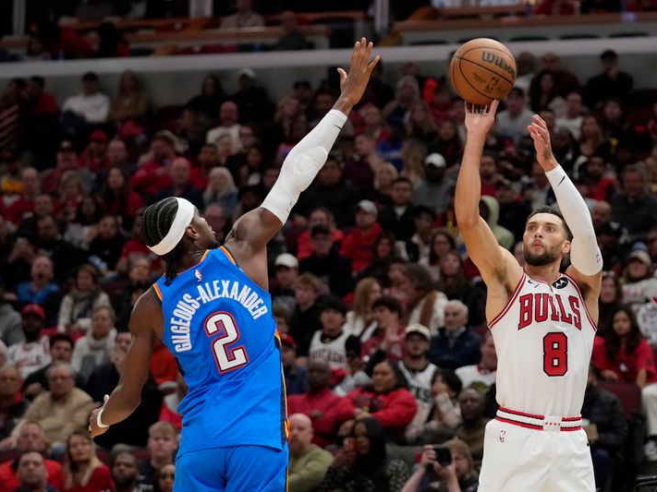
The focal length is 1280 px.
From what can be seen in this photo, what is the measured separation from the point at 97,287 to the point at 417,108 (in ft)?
15.6

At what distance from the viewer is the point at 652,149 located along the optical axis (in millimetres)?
15586

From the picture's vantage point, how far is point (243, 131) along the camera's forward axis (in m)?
17.6

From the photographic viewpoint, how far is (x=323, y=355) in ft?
41.1

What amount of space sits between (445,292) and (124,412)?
7.09m

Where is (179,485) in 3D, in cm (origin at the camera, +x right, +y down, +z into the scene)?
(-69, 112, 596)

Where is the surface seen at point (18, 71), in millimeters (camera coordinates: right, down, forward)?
(-5201, -2926, 21370)

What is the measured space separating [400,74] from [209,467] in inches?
535

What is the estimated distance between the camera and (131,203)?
55.9ft

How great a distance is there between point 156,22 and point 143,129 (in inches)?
138

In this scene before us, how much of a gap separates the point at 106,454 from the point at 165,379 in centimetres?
139

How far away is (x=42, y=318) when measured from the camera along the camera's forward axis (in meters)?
14.0

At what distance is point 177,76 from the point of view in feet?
67.6

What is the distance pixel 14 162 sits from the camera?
1929 centimetres

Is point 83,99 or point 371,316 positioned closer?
point 371,316

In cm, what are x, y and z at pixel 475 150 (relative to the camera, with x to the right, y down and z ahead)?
(79, -52, 685)

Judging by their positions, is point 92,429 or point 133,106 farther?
point 133,106

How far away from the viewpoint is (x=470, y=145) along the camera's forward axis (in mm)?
6859

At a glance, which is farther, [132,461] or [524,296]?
[132,461]

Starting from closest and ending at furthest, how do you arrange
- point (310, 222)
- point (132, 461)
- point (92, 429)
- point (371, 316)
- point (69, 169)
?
1. point (92, 429)
2. point (132, 461)
3. point (371, 316)
4. point (310, 222)
5. point (69, 169)

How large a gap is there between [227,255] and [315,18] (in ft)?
50.3

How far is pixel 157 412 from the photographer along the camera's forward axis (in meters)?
12.0

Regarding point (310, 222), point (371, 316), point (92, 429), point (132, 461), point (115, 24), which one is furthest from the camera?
point (115, 24)
